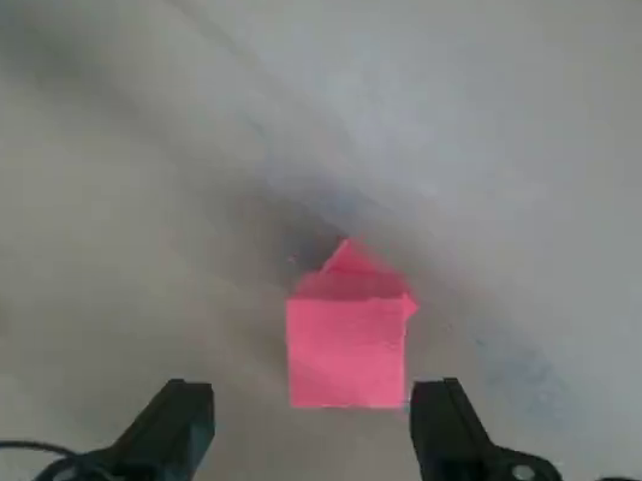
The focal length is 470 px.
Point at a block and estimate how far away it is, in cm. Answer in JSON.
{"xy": [349, 340], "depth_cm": 23.9}
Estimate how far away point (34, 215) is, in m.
0.36
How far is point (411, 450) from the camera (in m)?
0.38
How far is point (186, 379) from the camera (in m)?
0.38
